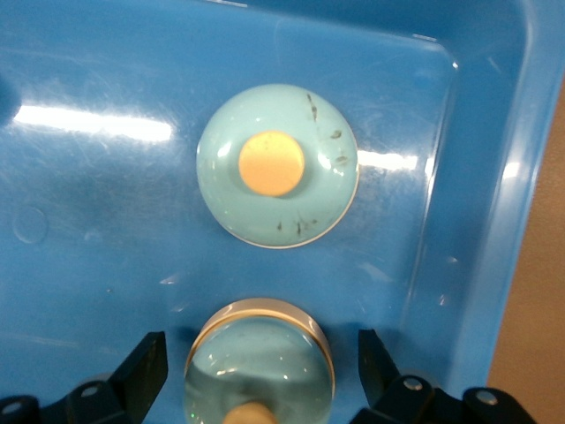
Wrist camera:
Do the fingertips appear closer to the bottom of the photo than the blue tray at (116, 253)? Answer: Yep.
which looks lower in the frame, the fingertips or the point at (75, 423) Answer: The point at (75, 423).
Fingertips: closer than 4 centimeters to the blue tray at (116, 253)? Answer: Nope.
